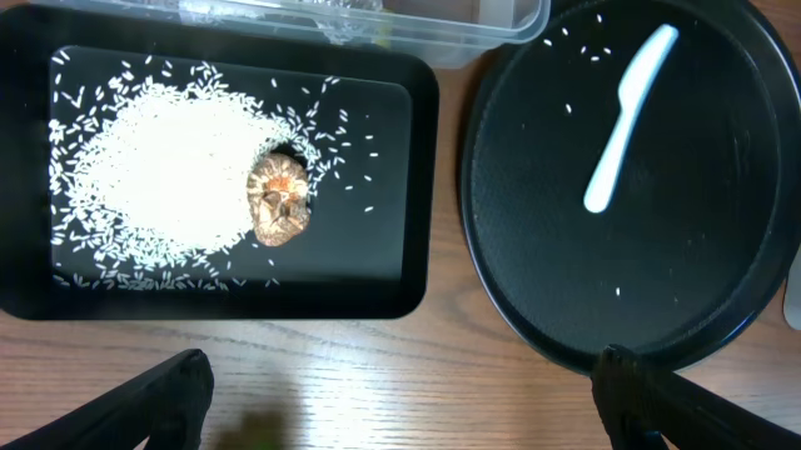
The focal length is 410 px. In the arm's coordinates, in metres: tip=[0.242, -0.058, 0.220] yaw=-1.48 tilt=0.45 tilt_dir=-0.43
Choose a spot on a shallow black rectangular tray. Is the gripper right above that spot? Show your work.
Shallow black rectangular tray: at (352, 266)
Where the gripper would land: (335, 247)
Gap right in the picture ≈ 0.014 m
Gap up in the picture ≈ -0.015 m
Picture right, in the arm's axes = (cos(yaw), sin(yaw)) = (cos(-1.48), sin(-1.48)) = (0.091, -0.996)
Picture up, in the arm's axes = (-sin(yaw), cos(yaw)) = (0.996, 0.091)
Move = gap right · picture right + gap up · picture up = 0.014 · (0.091, -0.996) + (-0.015) · (0.996, 0.091) = (-0.014, -0.015) m
Goal = tip + move = (0.242, -0.058) + (-0.014, -0.015) = (0.228, -0.073) m
Distance to move = √((-0.014)² + (-0.015)²) = 0.021 m
Lined up (within 0.02 m)? 0.021 ≥ 0.02, so no
